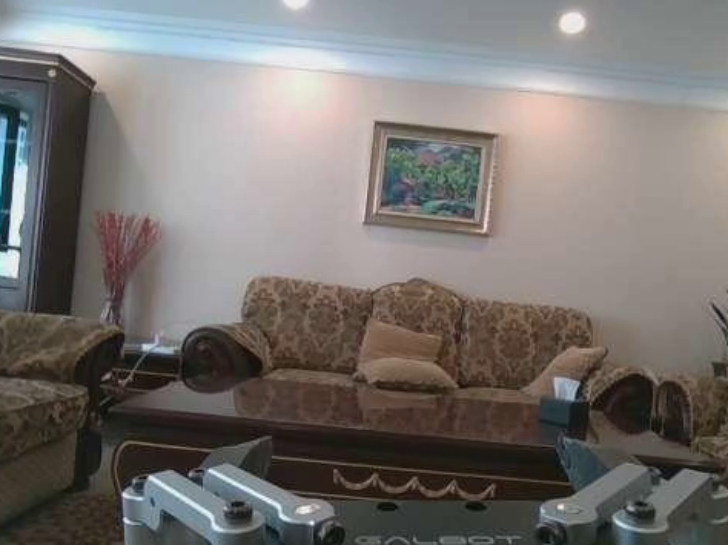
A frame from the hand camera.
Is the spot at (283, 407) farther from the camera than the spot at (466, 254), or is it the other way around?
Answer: The spot at (466, 254)
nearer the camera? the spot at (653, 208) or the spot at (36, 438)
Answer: The spot at (36, 438)
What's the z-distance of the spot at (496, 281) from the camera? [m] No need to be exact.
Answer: 3.8 m
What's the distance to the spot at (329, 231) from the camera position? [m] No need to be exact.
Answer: 3.9 m
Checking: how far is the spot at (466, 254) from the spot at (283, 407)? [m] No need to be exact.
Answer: 2.3 m
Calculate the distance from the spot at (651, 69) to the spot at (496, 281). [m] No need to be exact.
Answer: 1.7 m
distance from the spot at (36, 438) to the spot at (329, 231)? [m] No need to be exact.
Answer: 2.3 m
